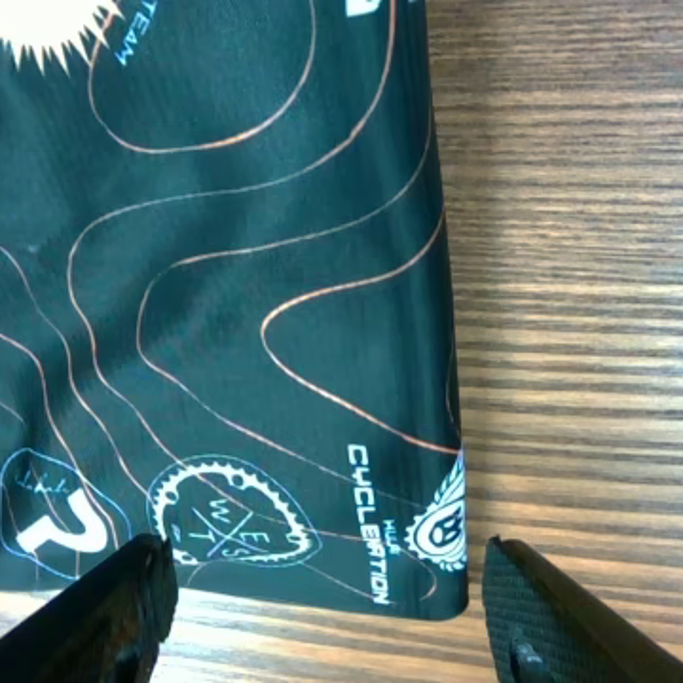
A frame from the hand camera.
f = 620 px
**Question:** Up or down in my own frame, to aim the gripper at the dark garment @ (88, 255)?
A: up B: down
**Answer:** A: up

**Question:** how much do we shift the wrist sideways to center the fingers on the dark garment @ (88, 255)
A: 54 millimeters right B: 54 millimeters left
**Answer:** B: 54 millimeters left

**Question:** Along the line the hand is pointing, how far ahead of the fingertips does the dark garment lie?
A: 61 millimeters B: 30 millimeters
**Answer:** A: 61 millimeters

